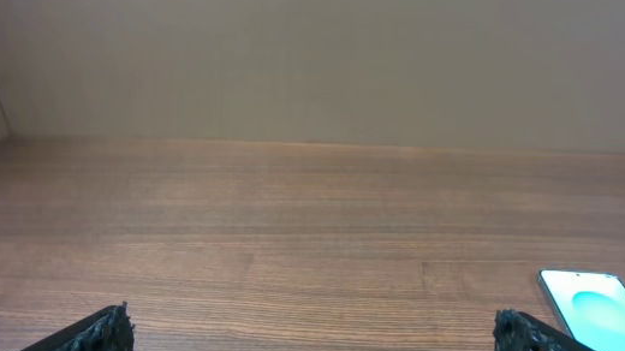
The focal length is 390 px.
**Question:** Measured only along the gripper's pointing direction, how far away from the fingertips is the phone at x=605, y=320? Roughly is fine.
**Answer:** 16 centimeters.

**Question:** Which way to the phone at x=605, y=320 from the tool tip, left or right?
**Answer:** Right.

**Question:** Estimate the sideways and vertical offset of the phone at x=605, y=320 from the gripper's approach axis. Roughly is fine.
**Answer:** Right by 23 centimeters and down by 16 centimeters.

